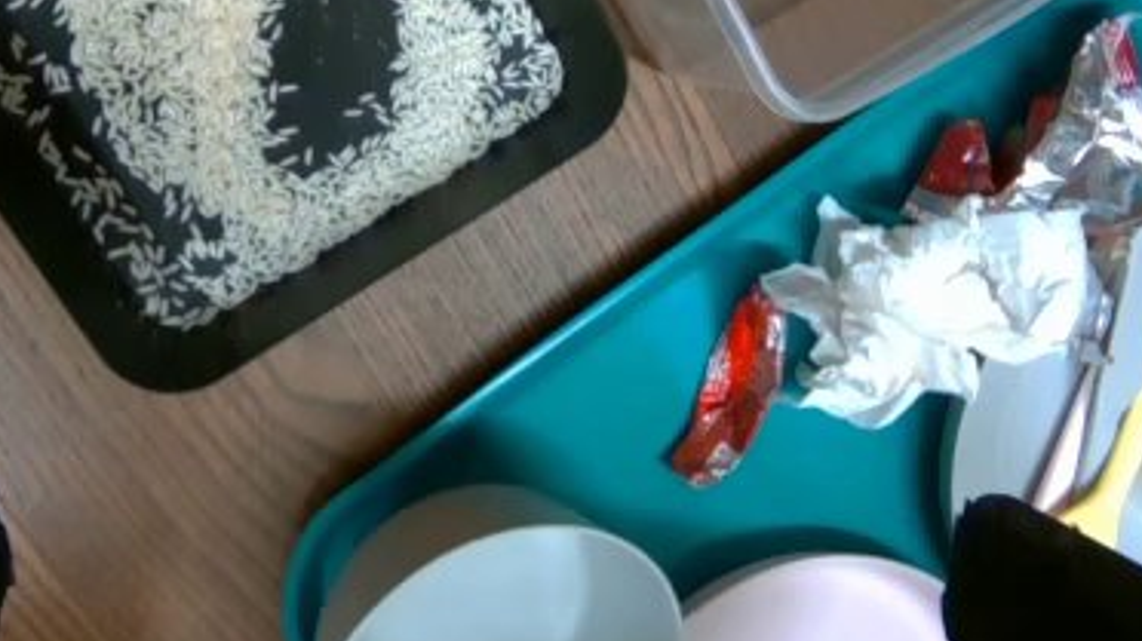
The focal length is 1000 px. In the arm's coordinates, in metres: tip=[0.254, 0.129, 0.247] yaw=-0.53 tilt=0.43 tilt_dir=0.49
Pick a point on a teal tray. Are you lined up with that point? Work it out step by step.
Teal tray: pixel (569, 427)
Where the gripper would land: (305, 209)
Gap right in the image ≈ 0.095 m
Gap up in the image ≈ -0.083 m
Image right, in the arm's axes = (cos(yaw), sin(yaw)) = (cos(-0.53), sin(-0.53)) = (0.863, -0.506)
Image up, in the arm's axes = (-sin(yaw), cos(yaw)) = (0.506, 0.863)
Move = gap right · image right + gap up · image up = 0.095 · (0.863, -0.506) + (-0.083) · (0.506, 0.863) = (0.040, -0.120) m
Target = tip + move = (0.254, 0.129) + (0.040, -0.120) = (0.294, 0.009) m
Length of the move = √(0.040² + (-0.120)²) = 0.126 m
Lined up (within 0.02 m)? 0.126 ≥ 0.02, so no
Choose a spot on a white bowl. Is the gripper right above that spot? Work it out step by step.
White bowl: pixel (498, 621)
Where the gripper would land: (305, 209)
Gap right in the image ≈ 0.063 m
Gap up in the image ≈ -0.144 m
Image right, in the arm's axes = (cos(yaw), sin(yaw)) = (cos(-0.53), sin(-0.53)) = (0.863, -0.506)
Image up, in the arm's axes = (-sin(yaw), cos(yaw)) = (0.506, 0.863)
Move = gap right · image right + gap up · image up = 0.063 · (0.863, -0.506) + (-0.144) · (0.506, 0.863) = (-0.018, -0.156) m
Target = tip + move = (0.254, 0.129) + (-0.018, -0.156) = (0.236, -0.027) m
Length of the move = √((-0.018)² + (-0.156)²) = 0.157 m
Lined up (within 0.02 m)? 0.157 ≥ 0.02, so no
